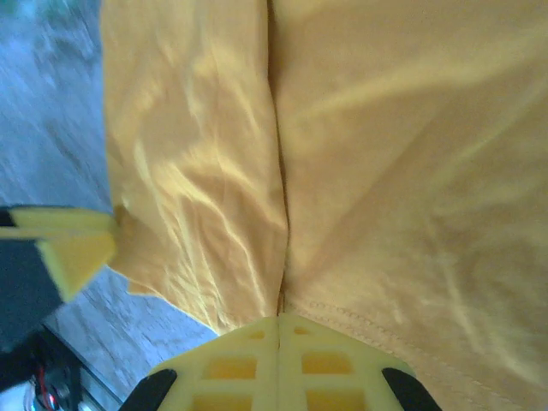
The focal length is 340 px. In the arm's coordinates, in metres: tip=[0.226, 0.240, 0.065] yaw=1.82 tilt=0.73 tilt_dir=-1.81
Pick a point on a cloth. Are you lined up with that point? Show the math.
Cloth: at (385, 171)
Going straight down, the gripper lands at: (354, 282)
Offset right in the image ≈ 0.012 m
Offset up in the image ≈ 0.043 m
Image right, in the arm's axes = (cos(yaw), sin(yaw)) = (cos(1.82), sin(1.82)) = (-0.247, 0.969)
Image up, in the arm's axes = (-sin(yaw), cos(yaw)) = (-0.969, -0.247)
Move = offset right · image right + offset up · image up = 0.012 · (-0.247, 0.969) + 0.043 · (-0.969, -0.247) = (-0.045, 0.001) m
New position = tip + move = (0.226, 0.240) + (-0.045, 0.001) = (0.181, 0.241) m
Distance to move = √((-0.045)² + 0.001²) = 0.045 m
Lined up (within 0.02 m)? 0.045 ≥ 0.02, so no
